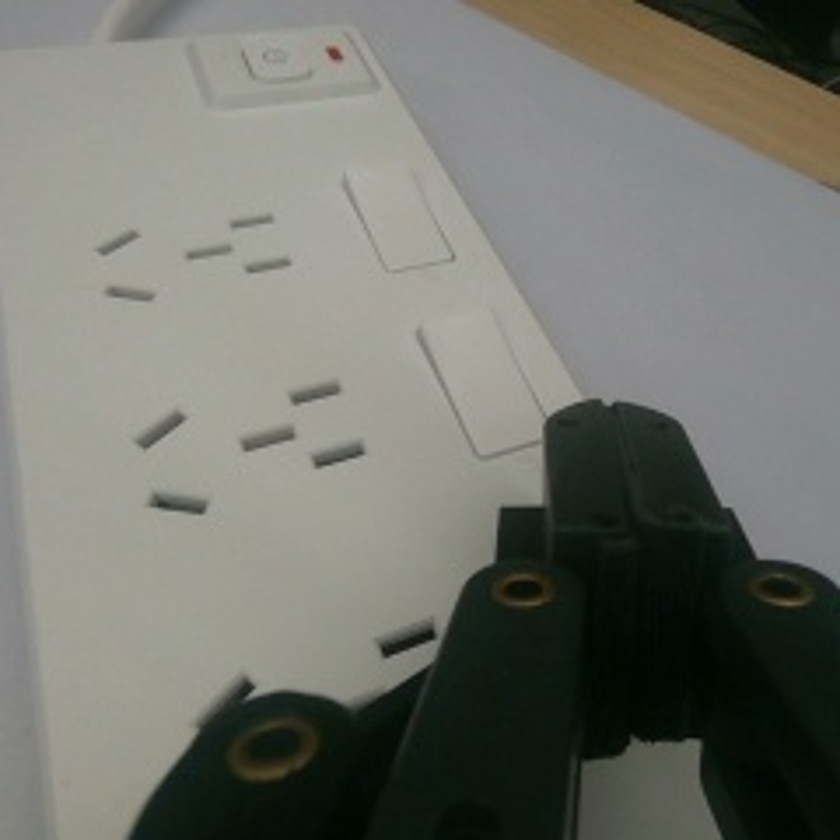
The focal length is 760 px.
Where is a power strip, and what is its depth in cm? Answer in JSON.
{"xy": [288, 372], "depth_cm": 12.3}
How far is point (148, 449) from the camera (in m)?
0.112
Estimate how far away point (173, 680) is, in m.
0.093
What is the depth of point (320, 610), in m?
0.100
